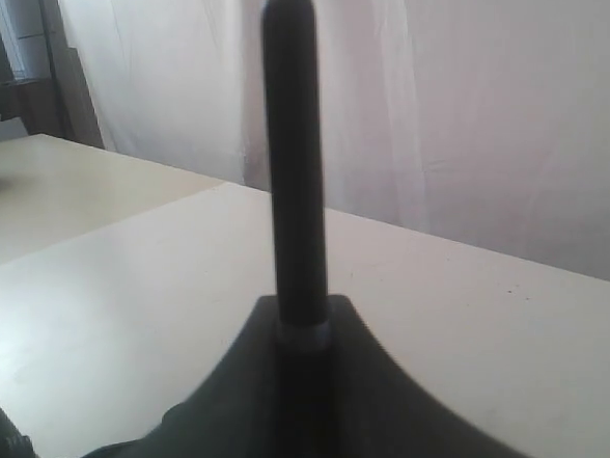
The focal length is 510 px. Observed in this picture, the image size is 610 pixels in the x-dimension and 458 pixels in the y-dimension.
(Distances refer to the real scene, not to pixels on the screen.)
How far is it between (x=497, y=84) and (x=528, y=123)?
66mm

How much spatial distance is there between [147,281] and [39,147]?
4.686 feet

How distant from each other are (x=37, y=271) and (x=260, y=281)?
15.04 inches

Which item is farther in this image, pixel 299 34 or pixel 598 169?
pixel 598 169

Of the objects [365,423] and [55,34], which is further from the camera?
[55,34]

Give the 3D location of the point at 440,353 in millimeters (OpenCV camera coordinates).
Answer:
(127, 116, 493)

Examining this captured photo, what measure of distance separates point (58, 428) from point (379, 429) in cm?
47.9

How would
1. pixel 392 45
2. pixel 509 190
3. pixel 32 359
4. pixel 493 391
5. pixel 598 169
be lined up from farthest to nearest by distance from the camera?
1. pixel 392 45
2. pixel 509 190
3. pixel 598 169
4. pixel 32 359
5. pixel 493 391

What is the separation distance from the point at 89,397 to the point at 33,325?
19.8 centimetres

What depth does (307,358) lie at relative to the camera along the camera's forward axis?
0.311 feet

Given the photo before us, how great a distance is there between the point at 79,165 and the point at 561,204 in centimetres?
129.2

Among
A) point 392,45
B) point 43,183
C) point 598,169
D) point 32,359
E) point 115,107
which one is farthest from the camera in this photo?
point 115,107

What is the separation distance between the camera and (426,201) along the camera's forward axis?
0.855 meters

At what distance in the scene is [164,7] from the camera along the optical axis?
1.273 metres

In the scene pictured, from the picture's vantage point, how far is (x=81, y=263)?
810mm

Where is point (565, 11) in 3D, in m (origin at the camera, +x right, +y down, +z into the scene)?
(0.303, -0.252, 0.593)

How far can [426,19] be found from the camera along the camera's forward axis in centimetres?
73.0

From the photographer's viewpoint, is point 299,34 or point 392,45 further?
point 392,45

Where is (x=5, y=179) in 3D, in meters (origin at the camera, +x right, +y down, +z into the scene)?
(-0.856, -0.143, 1.451)

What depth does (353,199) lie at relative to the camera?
3.252 ft

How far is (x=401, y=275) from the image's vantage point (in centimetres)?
63.8

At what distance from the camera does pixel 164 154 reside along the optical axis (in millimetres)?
1570

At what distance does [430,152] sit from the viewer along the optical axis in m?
0.813
